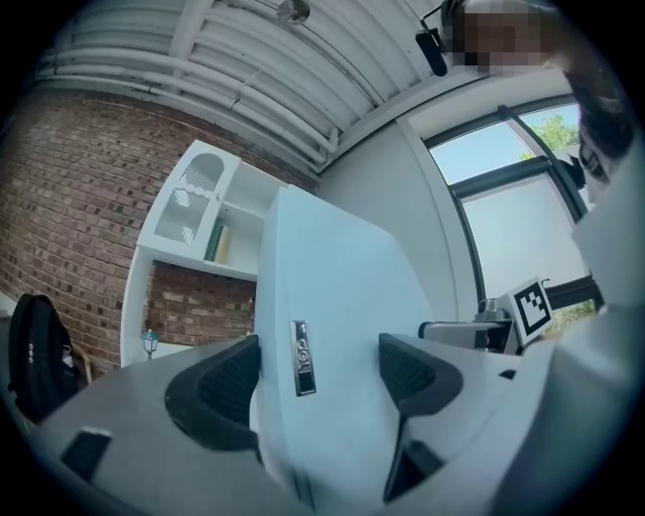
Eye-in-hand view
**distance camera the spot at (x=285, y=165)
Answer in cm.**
approximately 152.5 centimetres

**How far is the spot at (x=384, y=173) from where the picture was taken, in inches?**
approximately 44.1 inches

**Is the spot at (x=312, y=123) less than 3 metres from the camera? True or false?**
true

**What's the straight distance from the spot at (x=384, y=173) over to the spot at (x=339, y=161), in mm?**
approximately 763 millimetres

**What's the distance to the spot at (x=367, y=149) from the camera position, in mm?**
approximately 1351 millimetres

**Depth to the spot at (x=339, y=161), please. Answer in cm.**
approximately 164.2 centimetres

